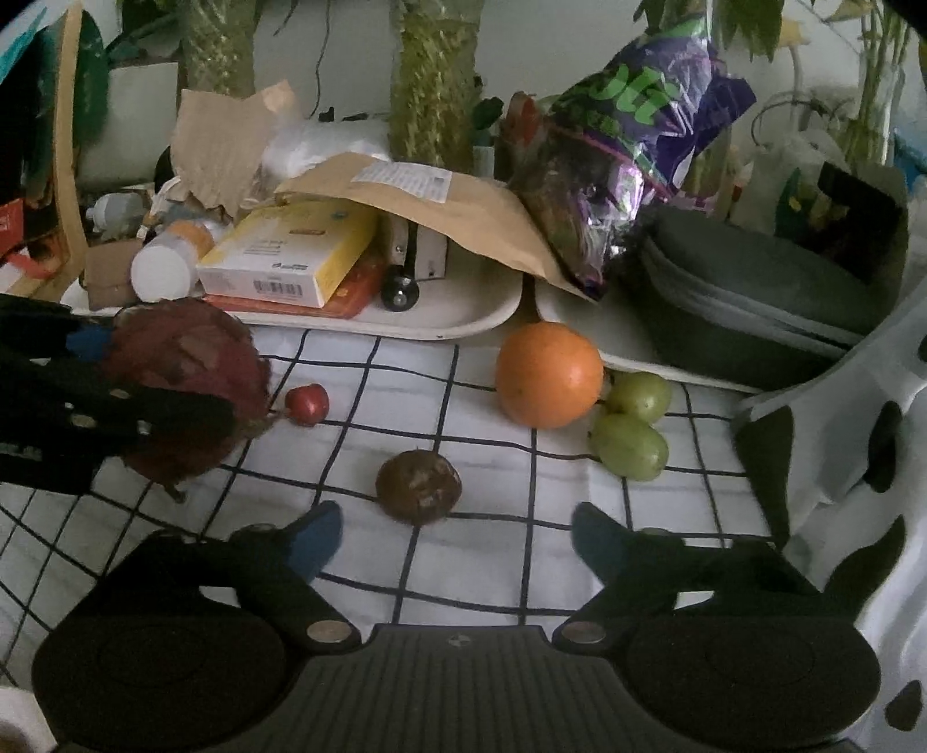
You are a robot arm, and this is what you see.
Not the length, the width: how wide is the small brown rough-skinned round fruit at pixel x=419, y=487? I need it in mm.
35 millimeters

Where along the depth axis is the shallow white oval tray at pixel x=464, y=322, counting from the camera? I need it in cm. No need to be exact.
26 centimeters

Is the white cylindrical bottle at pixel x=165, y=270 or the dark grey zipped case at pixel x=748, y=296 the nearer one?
the dark grey zipped case

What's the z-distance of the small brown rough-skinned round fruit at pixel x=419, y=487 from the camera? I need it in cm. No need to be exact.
17 centimeters

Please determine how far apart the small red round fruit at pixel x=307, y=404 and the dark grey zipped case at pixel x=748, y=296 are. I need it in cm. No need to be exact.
23 centimeters

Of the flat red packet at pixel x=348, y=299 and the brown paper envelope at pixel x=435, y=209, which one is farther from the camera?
the flat red packet

